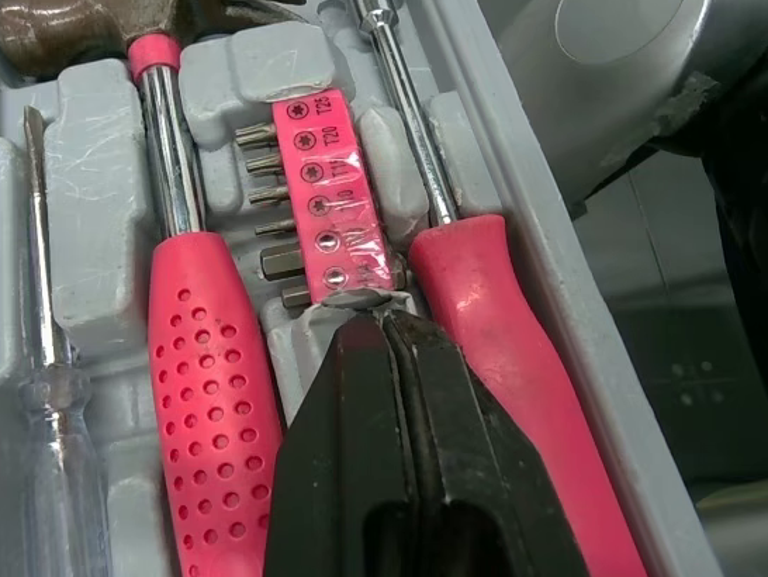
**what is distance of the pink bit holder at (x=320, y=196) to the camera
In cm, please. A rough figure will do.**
10 cm

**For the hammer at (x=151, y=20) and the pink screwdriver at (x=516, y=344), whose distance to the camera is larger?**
the hammer

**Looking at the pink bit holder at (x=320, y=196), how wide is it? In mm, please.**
15 mm

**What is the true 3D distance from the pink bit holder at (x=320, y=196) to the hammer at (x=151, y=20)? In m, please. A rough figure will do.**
0.06 m

